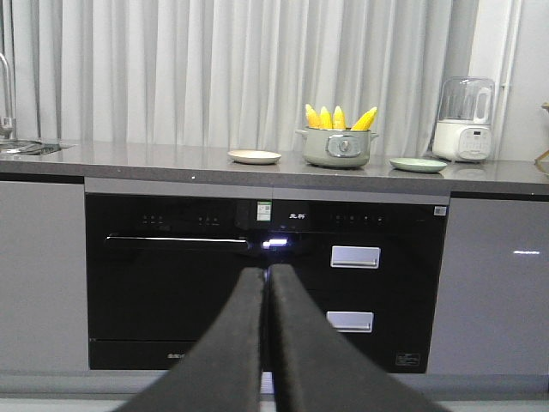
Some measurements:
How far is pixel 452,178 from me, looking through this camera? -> about 140.4 centimeters
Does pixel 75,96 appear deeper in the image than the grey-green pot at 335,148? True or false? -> true
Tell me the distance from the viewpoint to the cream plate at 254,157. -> about 156.2 centimeters
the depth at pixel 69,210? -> about 131.6 centimeters
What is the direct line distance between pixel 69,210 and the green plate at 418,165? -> about 115.6 centimeters
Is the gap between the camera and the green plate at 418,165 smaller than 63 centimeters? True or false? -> false
